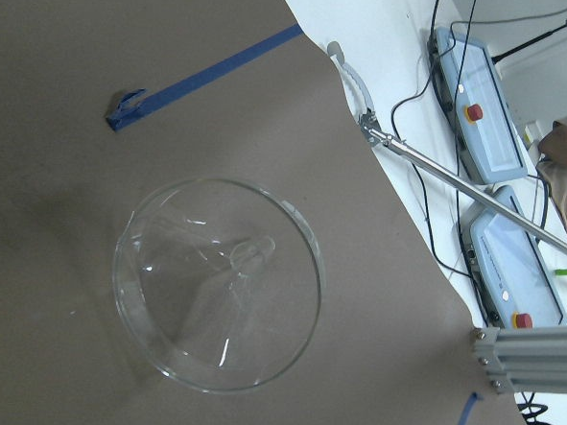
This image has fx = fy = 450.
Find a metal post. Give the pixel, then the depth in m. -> 533,360, 0.434 meters
